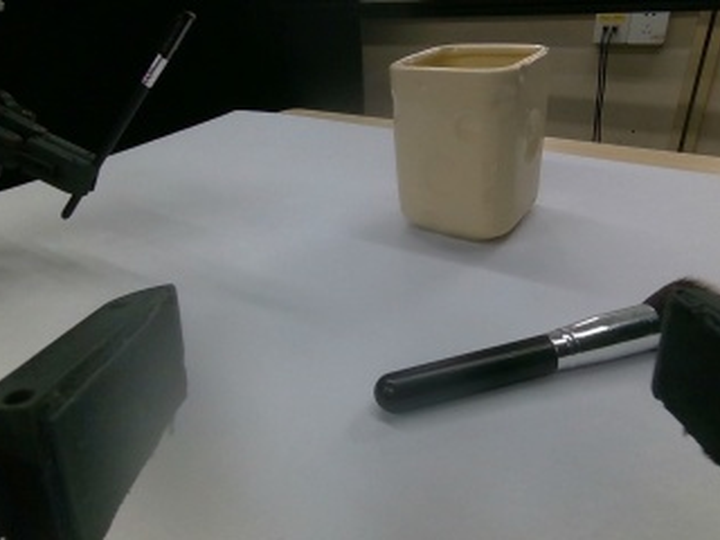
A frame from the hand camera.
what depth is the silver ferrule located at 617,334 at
21.5 centimetres.
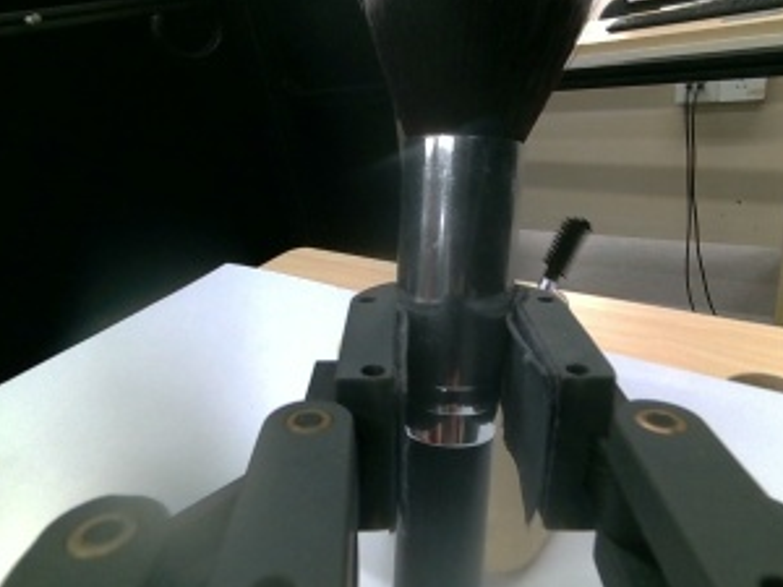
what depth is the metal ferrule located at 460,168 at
7.8 centimetres.
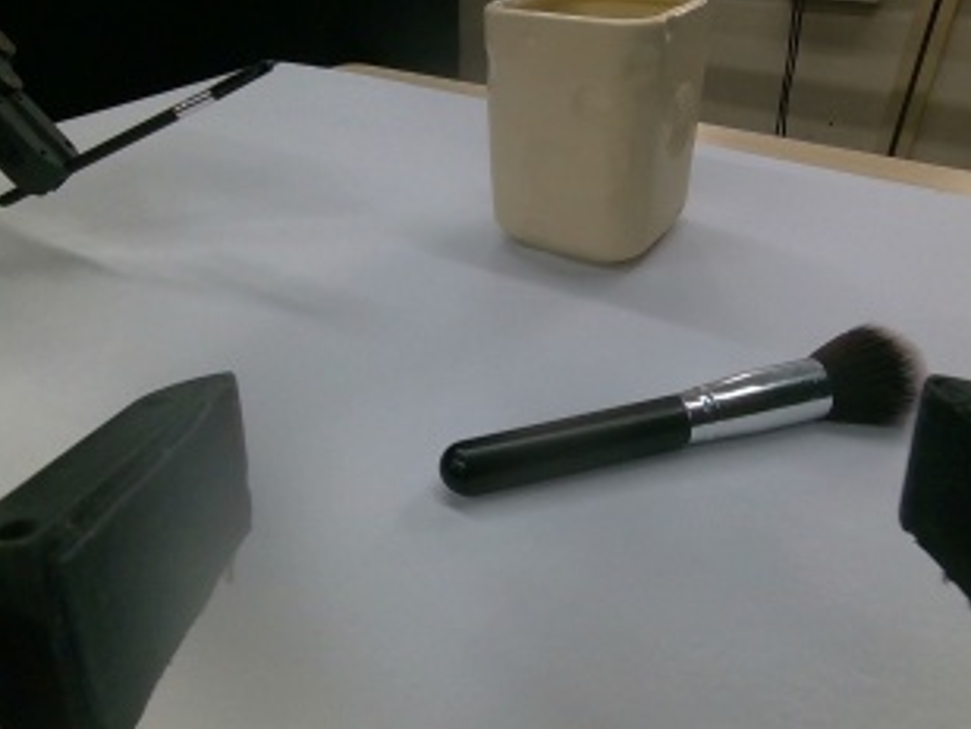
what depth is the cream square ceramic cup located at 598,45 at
26.0 centimetres.
